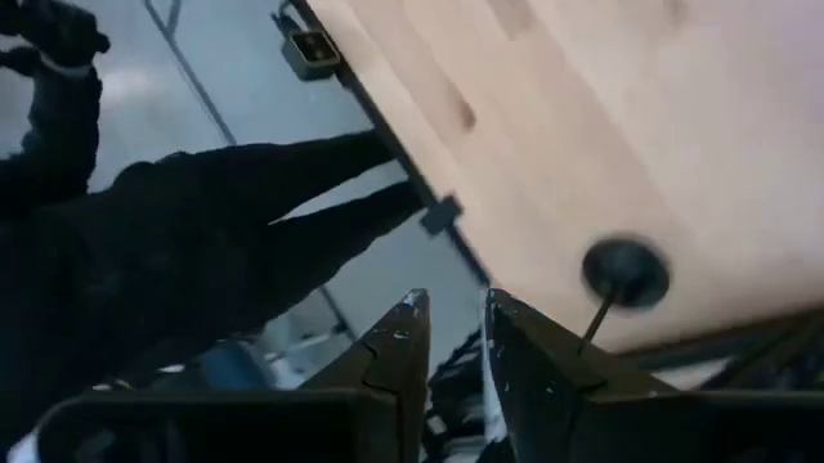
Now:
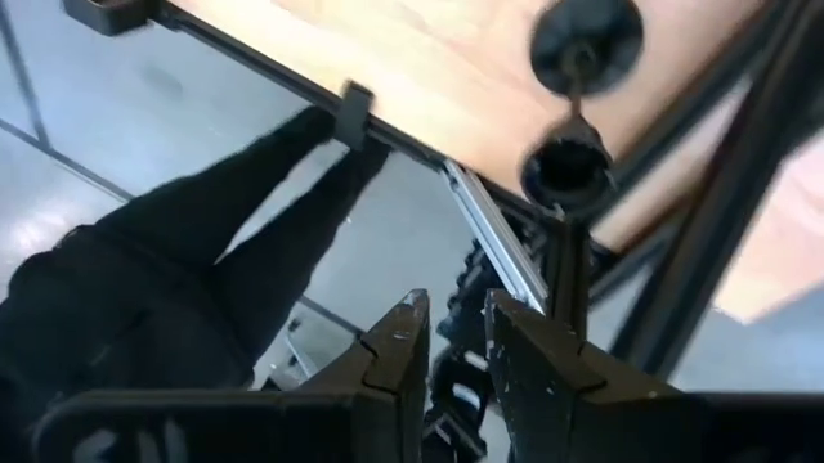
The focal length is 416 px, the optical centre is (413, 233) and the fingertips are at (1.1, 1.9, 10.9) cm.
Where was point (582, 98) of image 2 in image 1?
[612, 305]
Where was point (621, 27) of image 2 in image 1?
[645, 283]
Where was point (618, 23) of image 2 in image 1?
[643, 280]
